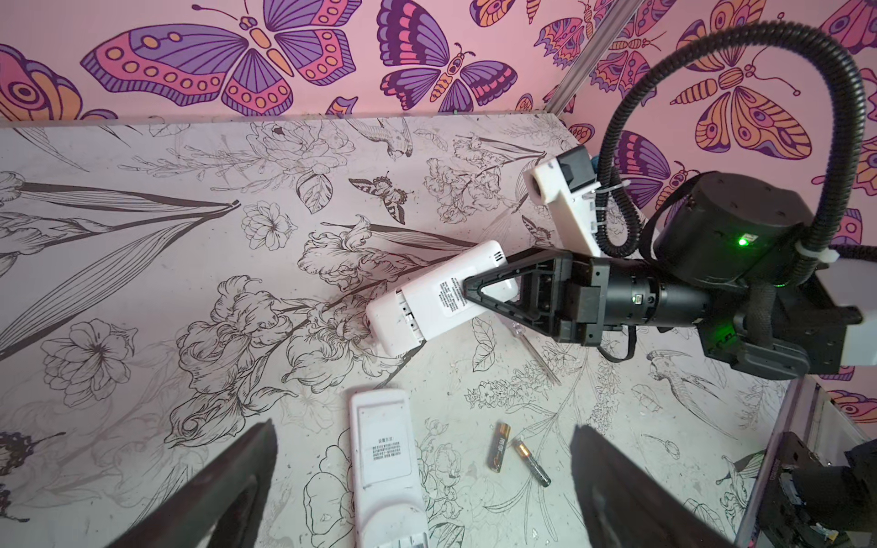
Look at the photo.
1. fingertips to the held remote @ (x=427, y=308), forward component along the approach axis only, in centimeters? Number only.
17.1
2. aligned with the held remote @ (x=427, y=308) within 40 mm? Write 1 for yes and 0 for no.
0
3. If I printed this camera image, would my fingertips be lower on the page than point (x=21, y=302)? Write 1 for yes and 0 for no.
1
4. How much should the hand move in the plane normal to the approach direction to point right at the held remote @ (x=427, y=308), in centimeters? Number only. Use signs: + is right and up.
[0.8, -6.6]
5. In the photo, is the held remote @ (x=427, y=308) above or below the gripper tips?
above
